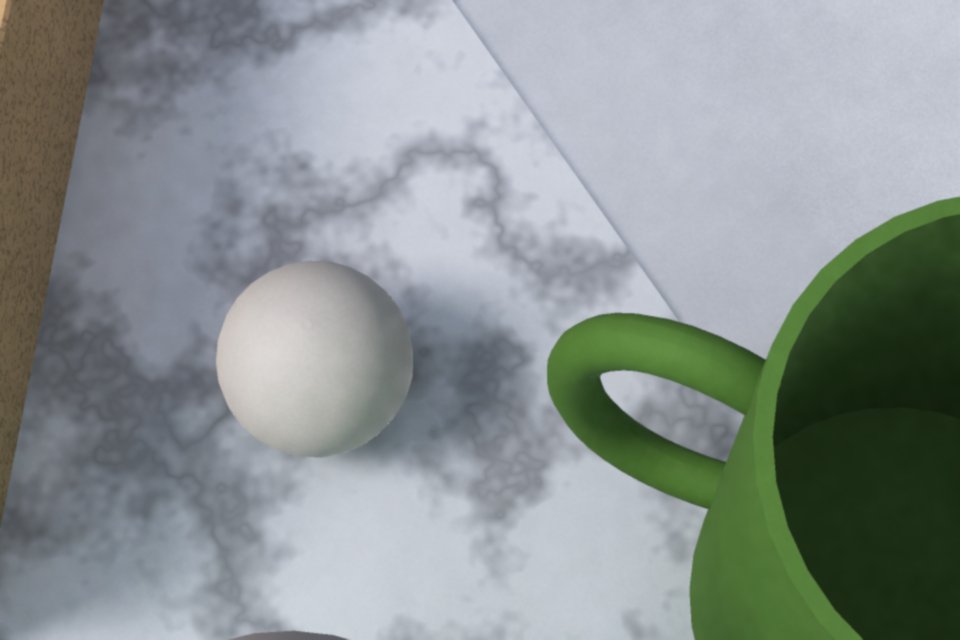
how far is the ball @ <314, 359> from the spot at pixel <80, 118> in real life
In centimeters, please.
Approximately 10.0cm
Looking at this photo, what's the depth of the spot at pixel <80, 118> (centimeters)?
Approximately 43.7cm
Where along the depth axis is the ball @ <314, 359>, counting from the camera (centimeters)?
Approximately 37.6cm
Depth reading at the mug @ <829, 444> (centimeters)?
Approximately 40.6cm
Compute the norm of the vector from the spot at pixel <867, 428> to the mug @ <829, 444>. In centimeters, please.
Approximately 0.9cm
